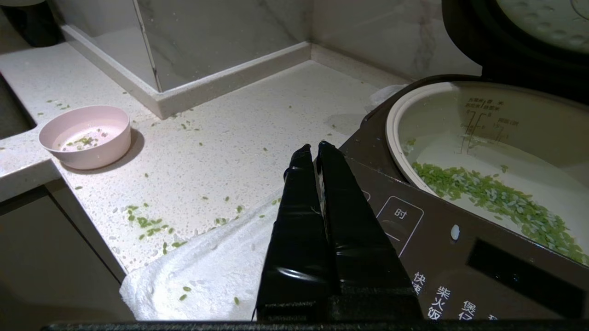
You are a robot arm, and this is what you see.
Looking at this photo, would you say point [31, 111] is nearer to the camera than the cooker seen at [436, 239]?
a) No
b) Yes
a
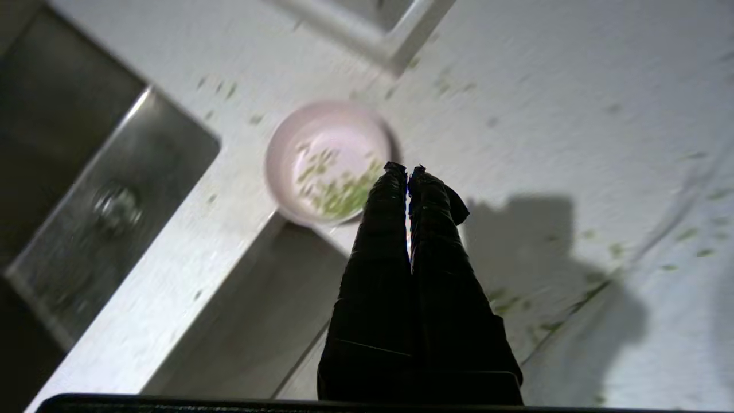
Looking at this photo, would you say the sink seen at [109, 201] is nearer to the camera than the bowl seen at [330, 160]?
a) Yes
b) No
b
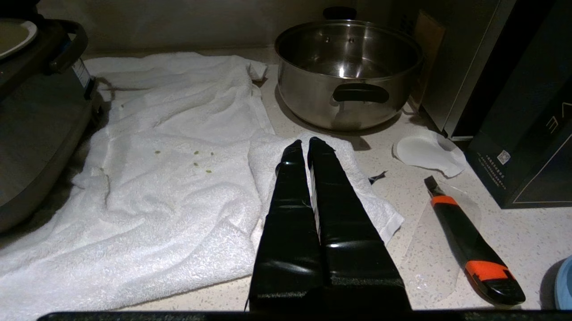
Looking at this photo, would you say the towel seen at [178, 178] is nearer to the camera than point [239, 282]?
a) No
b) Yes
a
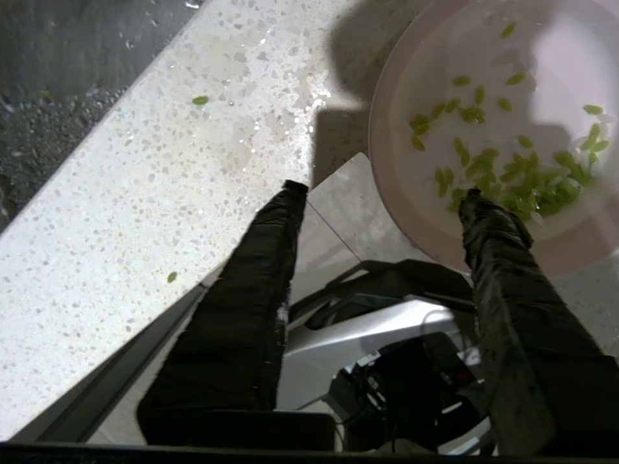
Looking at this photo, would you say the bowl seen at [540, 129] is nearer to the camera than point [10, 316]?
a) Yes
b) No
a
